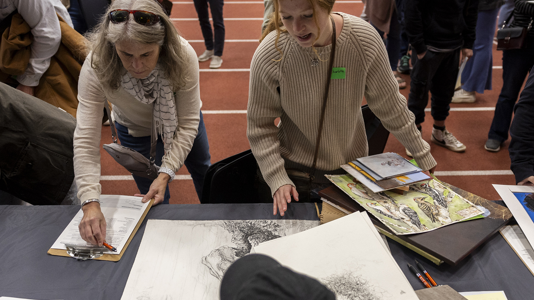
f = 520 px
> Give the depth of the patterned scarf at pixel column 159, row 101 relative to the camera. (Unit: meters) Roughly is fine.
1.6 metres
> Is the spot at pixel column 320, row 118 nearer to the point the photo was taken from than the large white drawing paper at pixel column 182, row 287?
no
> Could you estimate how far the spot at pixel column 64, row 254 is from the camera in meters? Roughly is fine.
1.3 metres
